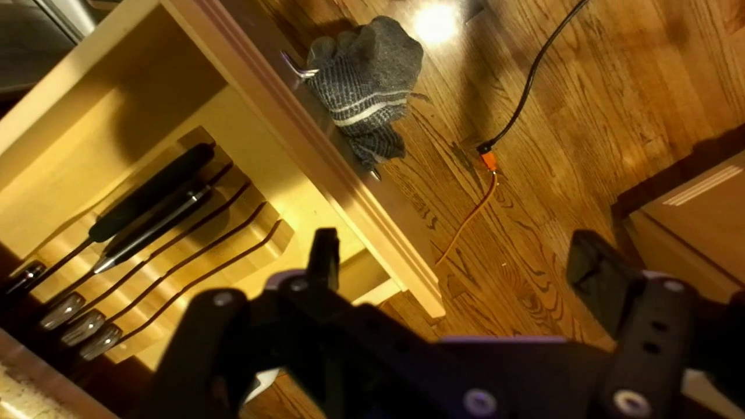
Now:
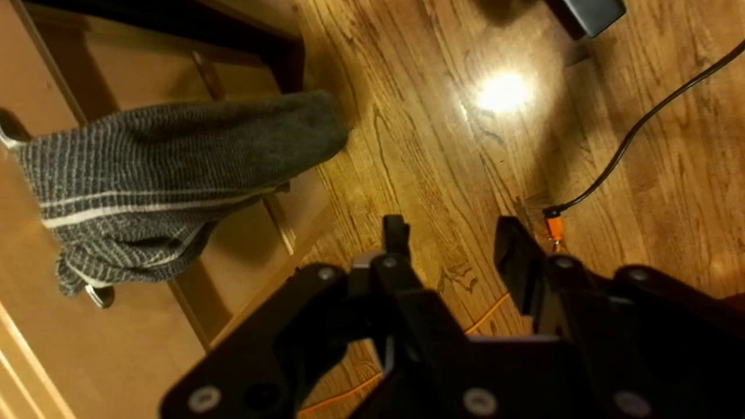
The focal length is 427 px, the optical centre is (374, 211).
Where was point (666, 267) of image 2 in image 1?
[586, 170]
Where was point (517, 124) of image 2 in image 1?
[437, 80]
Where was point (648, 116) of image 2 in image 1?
[545, 48]
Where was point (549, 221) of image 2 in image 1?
[484, 156]
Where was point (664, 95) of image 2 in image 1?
[554, 26]
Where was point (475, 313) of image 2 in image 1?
[441, 245]
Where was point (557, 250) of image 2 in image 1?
[496, 178]
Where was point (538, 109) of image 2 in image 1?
[451, 63]
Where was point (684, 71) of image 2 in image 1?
[566, 2]
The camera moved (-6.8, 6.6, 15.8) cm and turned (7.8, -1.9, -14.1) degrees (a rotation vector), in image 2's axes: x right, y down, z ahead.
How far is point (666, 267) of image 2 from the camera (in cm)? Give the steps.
Match in image 1: (586, 170)
Lens distortion: small
Without the rotation = (586, 170) rotated by (-7.8, 1.9, 14.1) degrees = (601, 283)
Shift in x = 601 - 666 = -65 px
Pixels from centre = 601 - 374 = 227 px
Depth = (focal length · move right - pixels from centre · move ahead) / shift = (427 · (-6.8) - 227 · 15.8) / (-65) = (-2903.6 - 3586.6) / (-65) = -6490.2 / (-65) = 99.8 cm
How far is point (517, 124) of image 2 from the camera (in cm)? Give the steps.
Match in image 1: (437, 80)
Lens distortion: small
Without the rotation = (437, 80) rotated by (-7.8, 1.9, 14.1) degrees = (472, 161)
Shift in x = 472 - 517 = -45 px
Pixels from centre = 472 - 374 = 98 px
Depth = (focal length · move right - pixels from centre · move ahead) / shift = (427 · (-6.8) - 98 · 15.8) / (-45) = (-2903.6 - 1548.4) / (-45) = -4452 / (-45) = 98.9 cm
